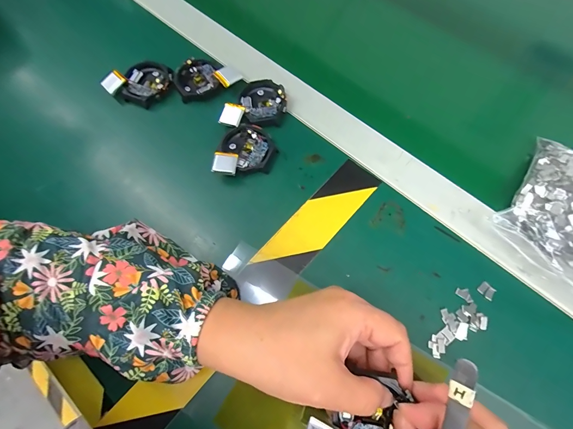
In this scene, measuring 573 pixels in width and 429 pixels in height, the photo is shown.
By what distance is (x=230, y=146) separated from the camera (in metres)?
0.304

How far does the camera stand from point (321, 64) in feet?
2.465

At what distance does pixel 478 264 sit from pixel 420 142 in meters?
0.734

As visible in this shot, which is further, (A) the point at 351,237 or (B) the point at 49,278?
(A) the point at 351,237

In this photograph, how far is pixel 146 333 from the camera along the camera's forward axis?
0.584ft

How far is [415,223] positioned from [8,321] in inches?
11.85

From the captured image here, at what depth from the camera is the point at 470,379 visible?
0.142 metres

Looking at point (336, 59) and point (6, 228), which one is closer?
point (6, 228)

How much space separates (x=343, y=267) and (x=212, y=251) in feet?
0.380

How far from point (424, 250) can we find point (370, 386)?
0.128 metres

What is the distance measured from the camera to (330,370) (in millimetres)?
169

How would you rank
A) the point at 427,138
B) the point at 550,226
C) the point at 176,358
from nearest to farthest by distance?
the point at 176,358
the point at 550,226
the point at 427,138

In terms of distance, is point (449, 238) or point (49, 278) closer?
point (49, 278)

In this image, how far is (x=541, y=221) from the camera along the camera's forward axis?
261 mm

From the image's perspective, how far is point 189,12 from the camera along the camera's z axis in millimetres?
369

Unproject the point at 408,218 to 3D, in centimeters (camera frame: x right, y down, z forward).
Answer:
(11.0, 0.3, 27.6)

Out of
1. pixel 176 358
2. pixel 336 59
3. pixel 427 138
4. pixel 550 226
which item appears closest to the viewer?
pixel 176 358

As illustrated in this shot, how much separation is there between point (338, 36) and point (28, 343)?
30.53 inches

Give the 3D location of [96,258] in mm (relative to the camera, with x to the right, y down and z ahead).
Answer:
(-123, 28, 200)

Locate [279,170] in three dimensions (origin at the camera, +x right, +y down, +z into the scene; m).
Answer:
(-0.007, -0.043, 0.299)

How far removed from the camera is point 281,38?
2.261ft

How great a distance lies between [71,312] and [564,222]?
371mm

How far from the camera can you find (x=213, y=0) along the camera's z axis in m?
0.568
